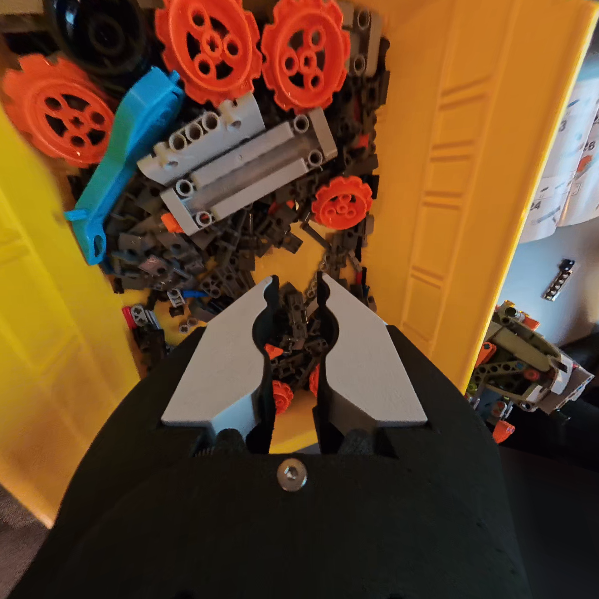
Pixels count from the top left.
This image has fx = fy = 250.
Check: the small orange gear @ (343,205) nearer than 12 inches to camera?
yes
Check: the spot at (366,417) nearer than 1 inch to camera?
no
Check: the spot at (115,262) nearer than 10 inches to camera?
yes
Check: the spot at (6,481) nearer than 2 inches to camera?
no
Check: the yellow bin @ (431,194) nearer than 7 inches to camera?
yes
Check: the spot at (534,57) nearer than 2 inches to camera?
no
